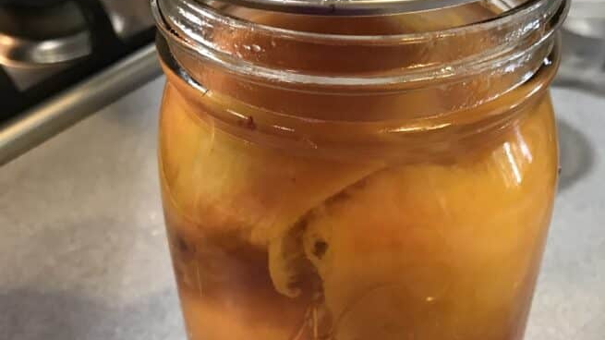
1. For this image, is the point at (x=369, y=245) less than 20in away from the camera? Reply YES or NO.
YES
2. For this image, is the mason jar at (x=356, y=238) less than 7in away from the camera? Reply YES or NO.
NO
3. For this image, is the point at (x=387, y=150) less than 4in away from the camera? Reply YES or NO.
NO
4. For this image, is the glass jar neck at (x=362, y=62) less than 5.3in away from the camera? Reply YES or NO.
NO
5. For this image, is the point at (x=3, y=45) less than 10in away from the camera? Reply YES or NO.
NO
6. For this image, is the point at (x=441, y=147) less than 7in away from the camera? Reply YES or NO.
NO
